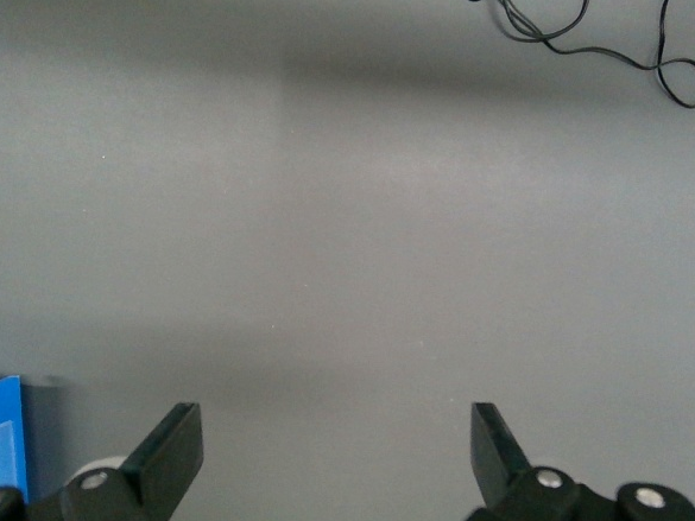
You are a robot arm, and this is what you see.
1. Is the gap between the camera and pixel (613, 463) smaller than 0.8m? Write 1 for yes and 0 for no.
1
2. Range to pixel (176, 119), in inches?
22.2in
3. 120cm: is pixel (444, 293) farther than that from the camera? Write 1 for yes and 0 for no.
0
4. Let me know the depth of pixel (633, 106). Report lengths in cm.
55.7cm
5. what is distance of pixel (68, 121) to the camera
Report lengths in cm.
56.8cm
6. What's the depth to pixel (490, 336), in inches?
23.1in
